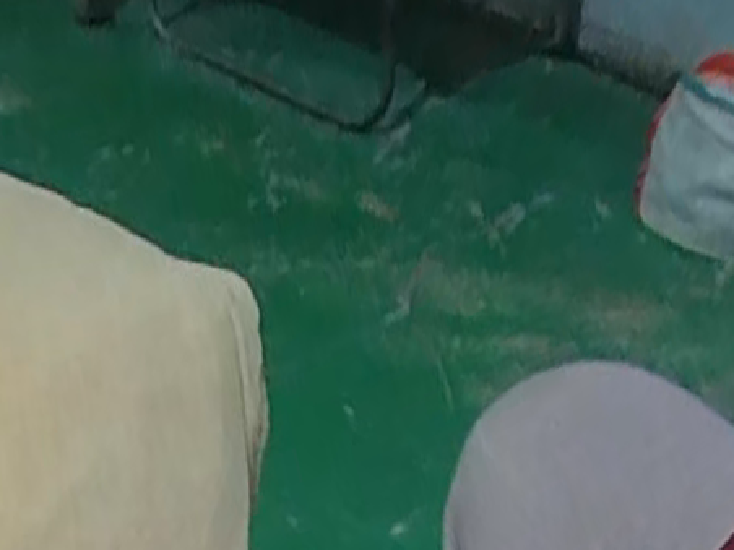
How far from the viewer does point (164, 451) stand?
0.550 meters

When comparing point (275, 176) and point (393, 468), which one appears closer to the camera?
point (393, 468)

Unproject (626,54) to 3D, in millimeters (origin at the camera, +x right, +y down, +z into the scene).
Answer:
(416, -355, 1972)

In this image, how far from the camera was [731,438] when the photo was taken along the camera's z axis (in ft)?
1.604

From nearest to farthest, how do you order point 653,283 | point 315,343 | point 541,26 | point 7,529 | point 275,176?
point 7,529
point 315,343
point 653,283
point 275,176
point 541,26

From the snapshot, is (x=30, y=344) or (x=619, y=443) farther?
(x=30, y=344)

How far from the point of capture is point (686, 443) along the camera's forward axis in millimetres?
490

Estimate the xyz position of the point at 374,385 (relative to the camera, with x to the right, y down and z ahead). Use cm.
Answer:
(0.7, 11.1, 122.2)

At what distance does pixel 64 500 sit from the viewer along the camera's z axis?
50.8 cm

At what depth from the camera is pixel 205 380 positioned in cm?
58.2

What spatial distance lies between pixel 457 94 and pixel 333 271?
0.495 m

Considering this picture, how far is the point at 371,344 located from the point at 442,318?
0.080m

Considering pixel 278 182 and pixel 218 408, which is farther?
pixel 278 182

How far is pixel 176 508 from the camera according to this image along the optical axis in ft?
1.763

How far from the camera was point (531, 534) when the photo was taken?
0.490m

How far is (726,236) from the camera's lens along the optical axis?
1397 millimetres

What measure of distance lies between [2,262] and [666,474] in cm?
32.1

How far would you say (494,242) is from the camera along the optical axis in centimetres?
147.5

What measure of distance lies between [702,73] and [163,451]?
113.0 cm

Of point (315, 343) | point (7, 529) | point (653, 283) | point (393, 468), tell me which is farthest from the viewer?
point (653, 283)

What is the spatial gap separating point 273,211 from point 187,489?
106.8 cm

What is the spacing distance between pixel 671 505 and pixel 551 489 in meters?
0.047

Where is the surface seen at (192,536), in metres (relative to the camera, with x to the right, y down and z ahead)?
(-0.077, 0.115, 0.534)
